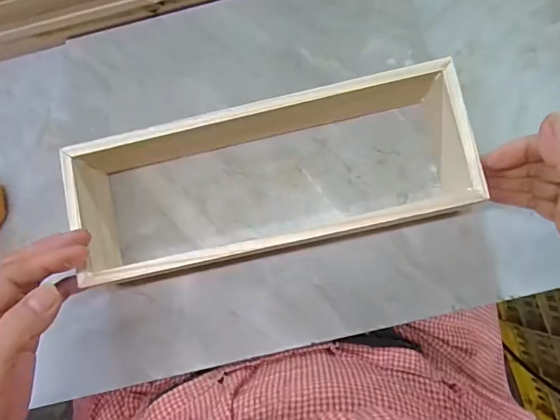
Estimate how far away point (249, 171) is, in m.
0.29
